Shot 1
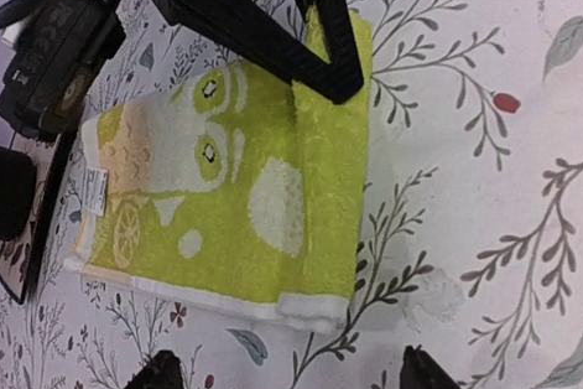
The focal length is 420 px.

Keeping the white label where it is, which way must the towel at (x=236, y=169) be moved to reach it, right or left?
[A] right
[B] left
B
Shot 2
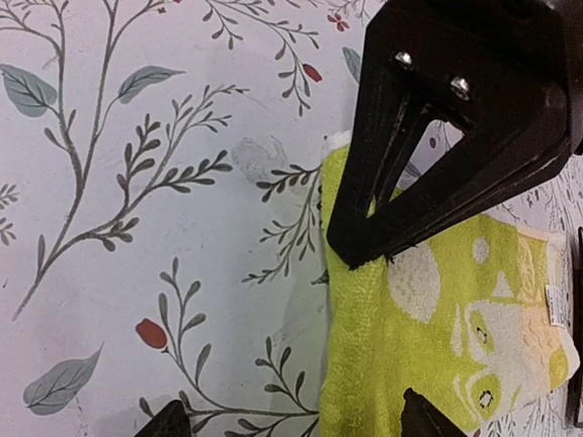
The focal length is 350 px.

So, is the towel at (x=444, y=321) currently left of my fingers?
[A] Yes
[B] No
B
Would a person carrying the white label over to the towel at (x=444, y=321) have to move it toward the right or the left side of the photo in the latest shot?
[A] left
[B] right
A
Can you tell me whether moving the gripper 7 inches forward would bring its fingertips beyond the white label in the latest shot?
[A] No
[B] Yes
B
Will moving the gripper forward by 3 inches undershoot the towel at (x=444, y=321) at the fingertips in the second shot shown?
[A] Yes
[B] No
B
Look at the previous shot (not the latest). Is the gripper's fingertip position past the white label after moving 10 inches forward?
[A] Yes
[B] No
A
